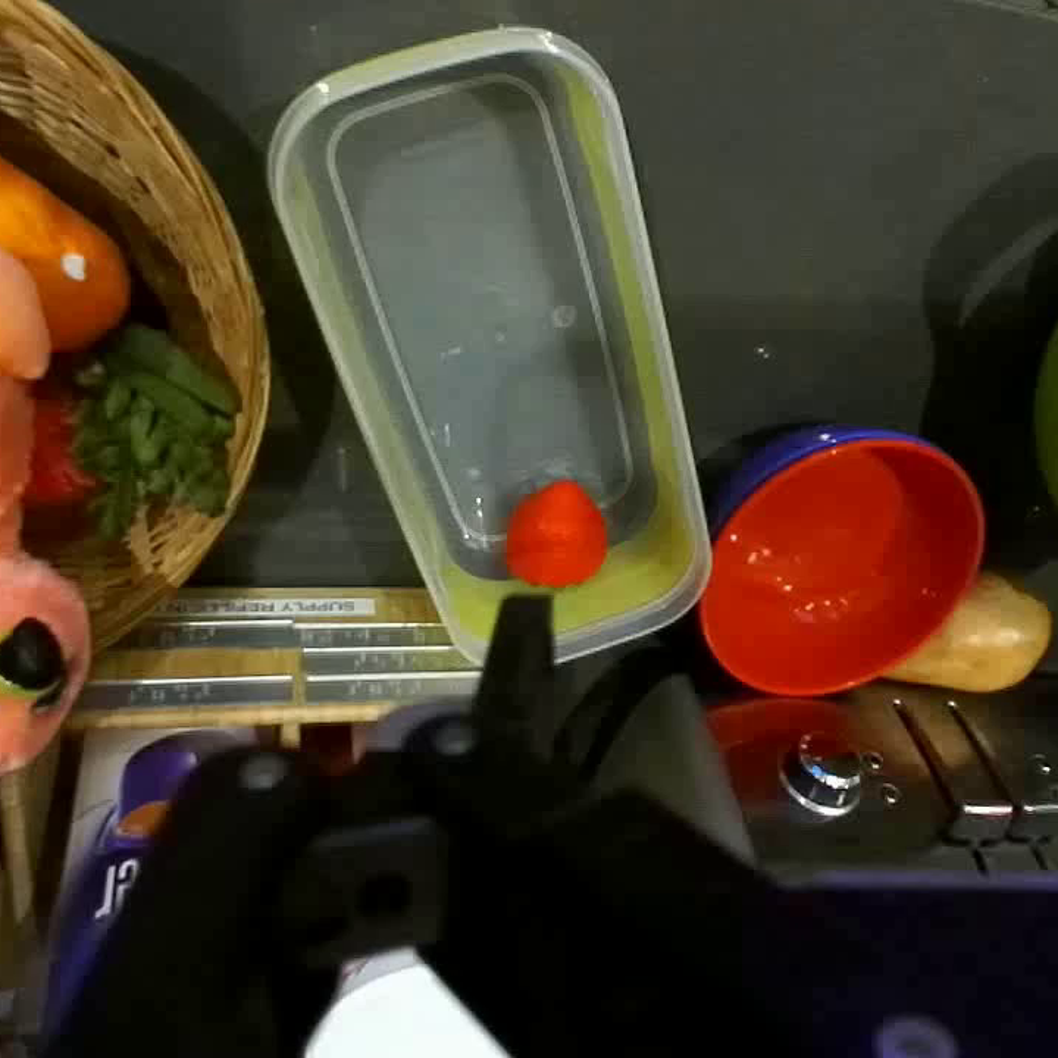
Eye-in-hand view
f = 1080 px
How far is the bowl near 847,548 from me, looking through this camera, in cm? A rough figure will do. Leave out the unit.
54

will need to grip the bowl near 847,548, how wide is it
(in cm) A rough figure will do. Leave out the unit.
14

